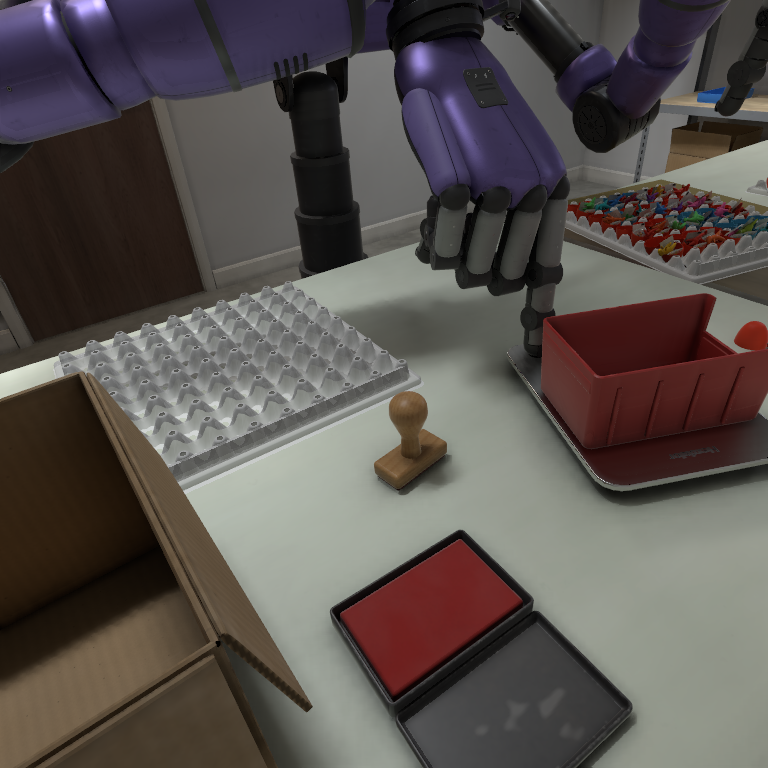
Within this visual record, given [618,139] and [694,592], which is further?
[618,139]

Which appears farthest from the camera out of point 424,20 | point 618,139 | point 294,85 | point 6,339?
point 6,339

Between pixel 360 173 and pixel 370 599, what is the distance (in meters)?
2.871

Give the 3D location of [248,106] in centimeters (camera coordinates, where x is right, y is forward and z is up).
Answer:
(-62.0, 245.7, 126.9)

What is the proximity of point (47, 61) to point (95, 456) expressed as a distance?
33.2 cm

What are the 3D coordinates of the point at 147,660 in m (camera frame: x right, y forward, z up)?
(-0.147, 0.334, -0.172)

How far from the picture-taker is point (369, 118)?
9.198 ft

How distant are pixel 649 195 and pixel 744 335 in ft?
1.727

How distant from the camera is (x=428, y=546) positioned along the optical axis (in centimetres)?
39.5

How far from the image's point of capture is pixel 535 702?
29.9 cm

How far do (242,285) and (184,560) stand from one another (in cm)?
270.7

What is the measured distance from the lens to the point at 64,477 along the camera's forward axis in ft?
1.122

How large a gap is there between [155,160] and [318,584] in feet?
8.071

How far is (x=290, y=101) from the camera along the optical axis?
106.1cm

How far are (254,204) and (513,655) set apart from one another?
267.5 cm

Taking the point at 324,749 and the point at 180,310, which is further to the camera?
the point at 180,310

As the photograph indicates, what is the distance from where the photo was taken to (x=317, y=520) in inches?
16.68

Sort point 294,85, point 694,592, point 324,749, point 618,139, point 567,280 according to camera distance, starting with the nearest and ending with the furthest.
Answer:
point 324,749 < point 694,592 < point 567,280 < point 618,139 < point 294,85

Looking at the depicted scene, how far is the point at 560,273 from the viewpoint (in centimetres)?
52.5

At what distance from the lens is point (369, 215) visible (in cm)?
306.1

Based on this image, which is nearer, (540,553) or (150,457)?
(150,457)

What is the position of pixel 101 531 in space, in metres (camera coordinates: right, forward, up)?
(-0.197, 0.374, -0.103)

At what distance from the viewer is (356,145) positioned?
2.830m
